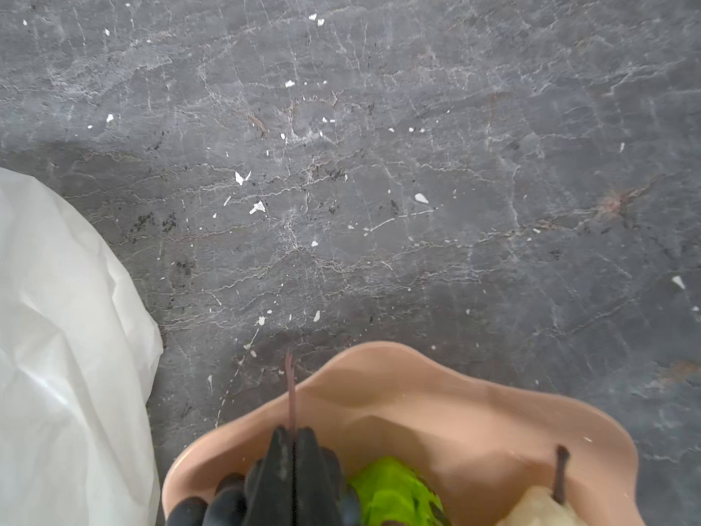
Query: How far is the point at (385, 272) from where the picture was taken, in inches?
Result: approx. 8.7 inches
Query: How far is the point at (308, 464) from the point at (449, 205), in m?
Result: approx. 0.190 meters
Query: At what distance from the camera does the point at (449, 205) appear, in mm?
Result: approx. 231 millimeters
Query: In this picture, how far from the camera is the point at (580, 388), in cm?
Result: approx. 22.3 centimeters
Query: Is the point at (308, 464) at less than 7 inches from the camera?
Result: yep
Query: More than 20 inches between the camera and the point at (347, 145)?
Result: nope
